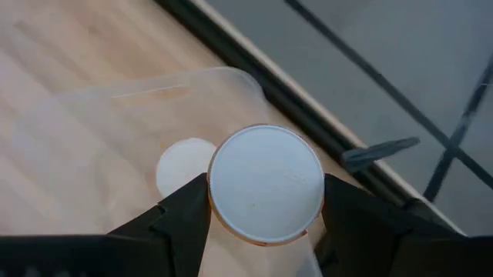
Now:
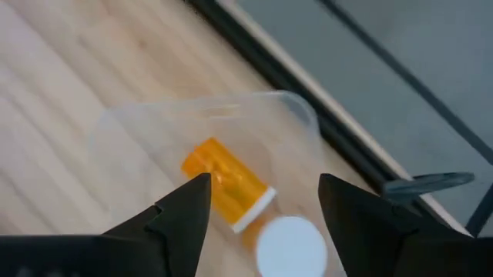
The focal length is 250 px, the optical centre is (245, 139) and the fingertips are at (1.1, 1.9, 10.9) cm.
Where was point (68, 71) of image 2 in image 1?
[9, 60]
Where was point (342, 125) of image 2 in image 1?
[292, 94]
